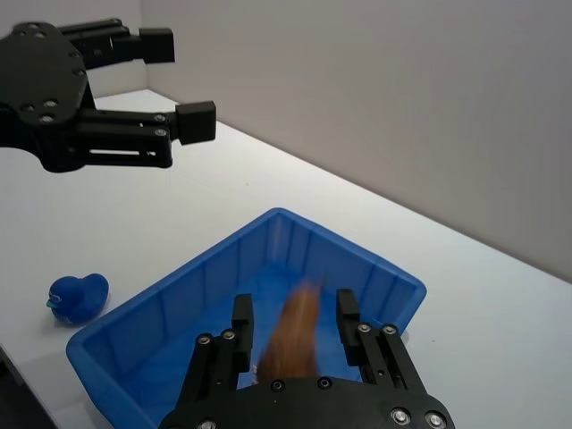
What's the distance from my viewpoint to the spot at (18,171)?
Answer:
About 0.521m from the camera.
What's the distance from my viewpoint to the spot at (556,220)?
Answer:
About 0.448m from the camera.
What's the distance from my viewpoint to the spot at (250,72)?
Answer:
About 0.655m from the camera.
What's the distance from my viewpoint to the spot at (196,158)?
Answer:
About 0.613m from the camera.
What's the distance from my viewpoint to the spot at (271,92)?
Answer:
About 0.646m from the camera.
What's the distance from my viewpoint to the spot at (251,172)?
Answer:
About 0.596m from the camera.
